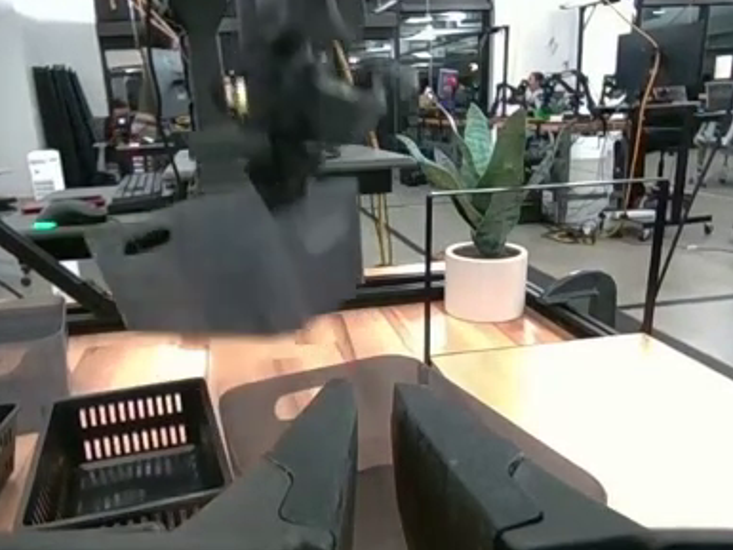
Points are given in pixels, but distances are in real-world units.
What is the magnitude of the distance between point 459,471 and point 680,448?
15.98 inches

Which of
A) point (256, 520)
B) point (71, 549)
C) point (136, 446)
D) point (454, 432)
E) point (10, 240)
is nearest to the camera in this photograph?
point (71, 549)

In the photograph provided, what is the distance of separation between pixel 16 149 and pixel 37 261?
3963mm

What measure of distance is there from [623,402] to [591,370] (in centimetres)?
5.0

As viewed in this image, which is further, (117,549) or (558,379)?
(558,379)

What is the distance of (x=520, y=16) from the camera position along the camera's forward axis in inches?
182.96

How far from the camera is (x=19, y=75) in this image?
3.914 m

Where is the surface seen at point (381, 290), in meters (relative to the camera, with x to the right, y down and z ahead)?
(0.017, 0.020, 0.793)

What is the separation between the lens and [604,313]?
2.406 feet

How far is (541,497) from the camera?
2.58 inches

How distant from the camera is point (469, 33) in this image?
15.151ft

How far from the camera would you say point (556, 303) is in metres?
0.741

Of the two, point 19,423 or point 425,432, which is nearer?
point 425,432

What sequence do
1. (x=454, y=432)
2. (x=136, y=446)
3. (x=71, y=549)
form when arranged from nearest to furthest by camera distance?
(x=71, y=549)
(x=454, y=432)
(x=136, y=446)

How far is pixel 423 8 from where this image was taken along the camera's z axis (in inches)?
179.18

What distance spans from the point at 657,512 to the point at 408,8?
4.683m

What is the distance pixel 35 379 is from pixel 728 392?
59.2 centimetres

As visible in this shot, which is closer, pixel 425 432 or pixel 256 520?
pixel 256 520

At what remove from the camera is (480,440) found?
7.9 cm

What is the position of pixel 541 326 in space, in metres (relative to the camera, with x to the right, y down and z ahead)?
(0.197, 0.059, 0.718)

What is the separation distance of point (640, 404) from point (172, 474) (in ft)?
1.138

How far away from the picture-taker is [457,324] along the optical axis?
2.377 ft

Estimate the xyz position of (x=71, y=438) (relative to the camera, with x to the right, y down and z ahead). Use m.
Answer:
(-0.222, 0.123, 0.444)
